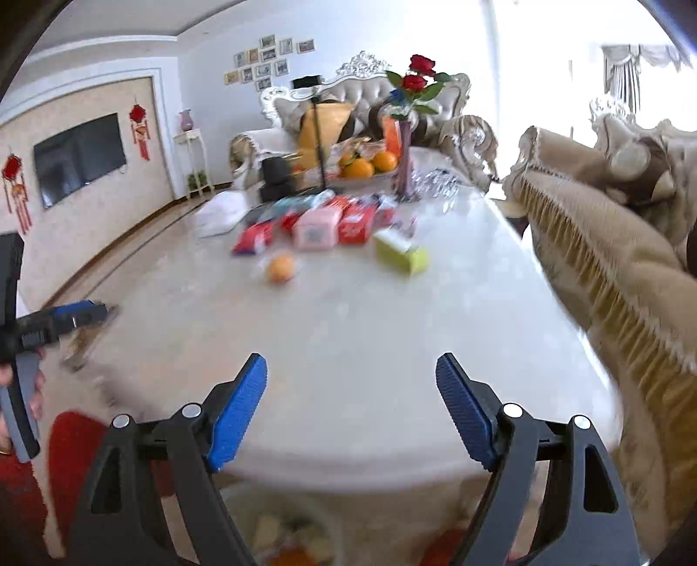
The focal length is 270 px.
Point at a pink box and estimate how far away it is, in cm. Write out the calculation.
Location: (315, 232)
Endpoints: (293, 228), (336, 228)
Apparent size = 336 - 293 = 43 px
True size ≈ 6.9 cm
Distance from the camera = focal length · true size / apparent size = 270 · 6.9 / 43 = 43.3 cm
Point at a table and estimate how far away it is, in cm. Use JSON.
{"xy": [370, 331], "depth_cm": 27.4}
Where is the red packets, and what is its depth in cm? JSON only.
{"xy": [355, 223], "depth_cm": 42.3}
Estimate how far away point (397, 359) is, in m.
0.24
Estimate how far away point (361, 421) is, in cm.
19.2
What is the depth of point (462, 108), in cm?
151.2
